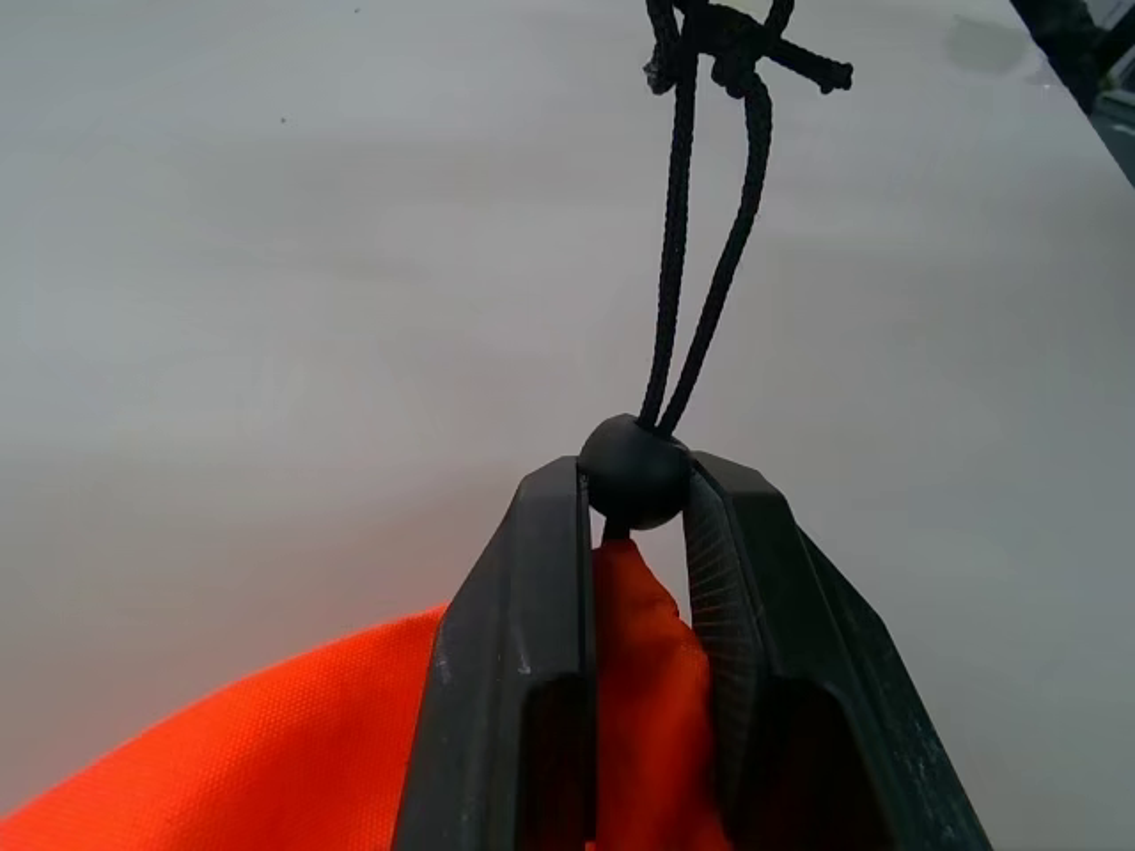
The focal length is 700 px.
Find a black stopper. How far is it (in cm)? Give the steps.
Position in the image: (635, 468)
Opposite edges: (581, 450), (683, 504)
Size in pixels = sqrt((683 - 581)^2 + (504 - 450)^2) = 115 px
Actual size ≈ 1.6 cm
Distance = focal length * actual size / size in pixels = 700 * 1.6 / 115 = 9.7 cm
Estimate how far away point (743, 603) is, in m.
0.067
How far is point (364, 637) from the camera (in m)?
0.093
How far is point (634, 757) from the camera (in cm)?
7.0
